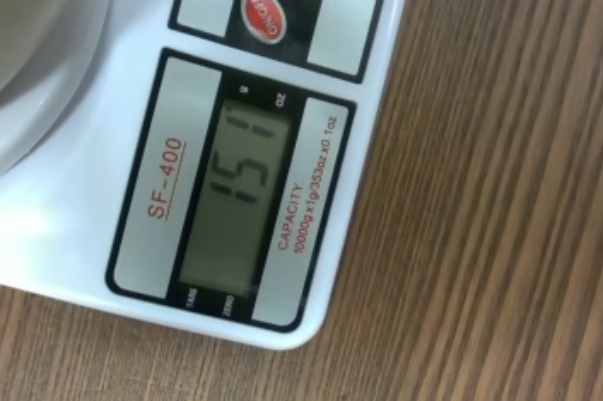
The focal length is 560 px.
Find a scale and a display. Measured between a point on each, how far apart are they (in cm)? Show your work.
Scale: pixel (193, 96), depth ≈ 15.1 cm
Display: pixel (240, 195), depth ≈ 15.4 cm
Gap in the image plane ≈ 2.9 cm
Depth gap = 15.4 − 15.1 = 0.3 cm
Total distance = √(gap in the image plane² + depth gap²) = √(2.9² + 0.3²) = 2.9 cm
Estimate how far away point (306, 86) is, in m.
0.154
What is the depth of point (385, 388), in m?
0.174
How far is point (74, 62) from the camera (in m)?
0.141
